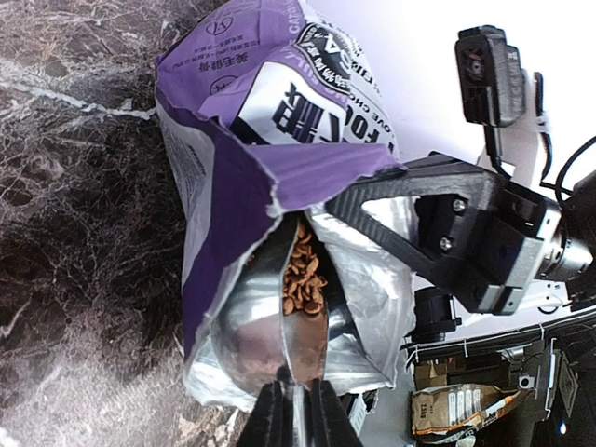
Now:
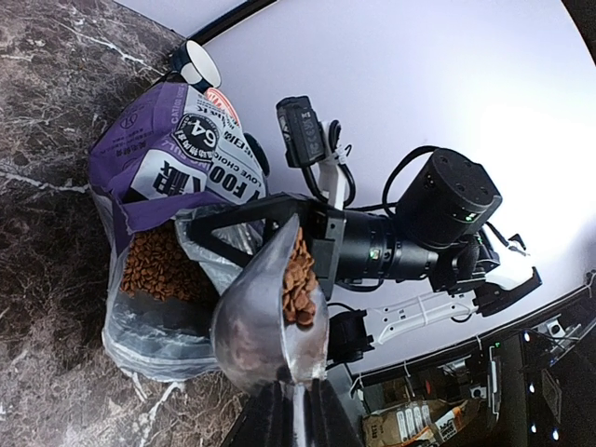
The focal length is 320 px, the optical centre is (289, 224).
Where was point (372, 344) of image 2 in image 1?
[457, 327]
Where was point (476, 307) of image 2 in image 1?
[569, 301]
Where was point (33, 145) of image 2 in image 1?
[77, 50]
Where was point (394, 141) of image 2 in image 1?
hidden
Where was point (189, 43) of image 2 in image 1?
out of view
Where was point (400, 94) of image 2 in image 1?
hidden
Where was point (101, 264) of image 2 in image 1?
[170, 222]
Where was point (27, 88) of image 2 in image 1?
out of view
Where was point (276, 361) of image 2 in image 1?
moved
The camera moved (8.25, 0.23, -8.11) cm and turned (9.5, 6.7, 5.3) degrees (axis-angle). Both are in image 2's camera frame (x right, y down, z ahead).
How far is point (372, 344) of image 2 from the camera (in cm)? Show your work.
Same point in image 1: (457, 327)
Lens distortion: too large to triangulate
Depth by eye ≈ 50.3 cm
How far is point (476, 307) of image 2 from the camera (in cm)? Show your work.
Same point in image 1: (569, 301)
Lens distortion: too large to triangulate
Depth by eye ≈ 44.7 cm
